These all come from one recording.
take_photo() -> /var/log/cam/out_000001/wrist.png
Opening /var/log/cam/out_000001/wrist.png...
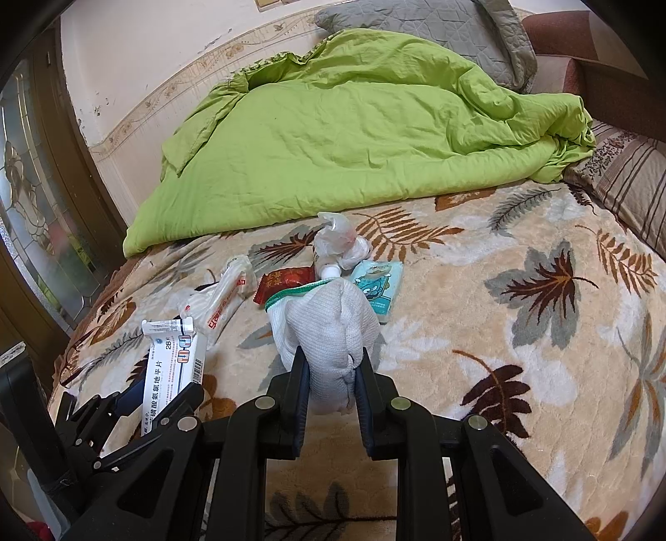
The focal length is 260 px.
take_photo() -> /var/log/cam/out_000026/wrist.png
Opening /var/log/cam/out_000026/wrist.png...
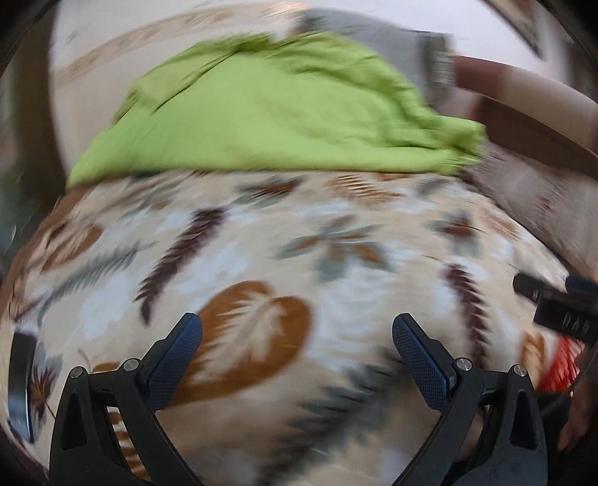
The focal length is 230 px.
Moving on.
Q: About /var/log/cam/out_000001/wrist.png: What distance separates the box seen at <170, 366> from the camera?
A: approximately 18.0 centimeters
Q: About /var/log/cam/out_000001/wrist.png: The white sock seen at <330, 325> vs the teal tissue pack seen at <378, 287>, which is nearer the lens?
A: the white sock
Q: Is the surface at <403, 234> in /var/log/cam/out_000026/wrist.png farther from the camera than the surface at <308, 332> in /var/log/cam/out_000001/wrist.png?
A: yep
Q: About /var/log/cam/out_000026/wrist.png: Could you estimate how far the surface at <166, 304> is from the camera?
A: approximately 22.4 centimeters
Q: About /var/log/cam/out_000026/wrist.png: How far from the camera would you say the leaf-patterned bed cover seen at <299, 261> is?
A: approximately 29.7 centimeters
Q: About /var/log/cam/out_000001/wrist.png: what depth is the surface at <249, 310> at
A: approximately 31.5 centimeters
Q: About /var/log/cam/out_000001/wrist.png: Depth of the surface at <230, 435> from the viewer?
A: approximately 6.0 centimeters
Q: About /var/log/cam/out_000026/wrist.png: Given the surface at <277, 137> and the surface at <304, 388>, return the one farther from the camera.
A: the surface at <277, 137>
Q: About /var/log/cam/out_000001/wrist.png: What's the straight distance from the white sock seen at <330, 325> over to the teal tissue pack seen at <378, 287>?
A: approximately 16.0 centimeters
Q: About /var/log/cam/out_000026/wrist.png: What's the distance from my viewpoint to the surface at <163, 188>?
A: approximately 44.3 centimeters
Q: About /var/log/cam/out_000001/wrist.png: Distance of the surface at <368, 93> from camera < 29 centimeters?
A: nope
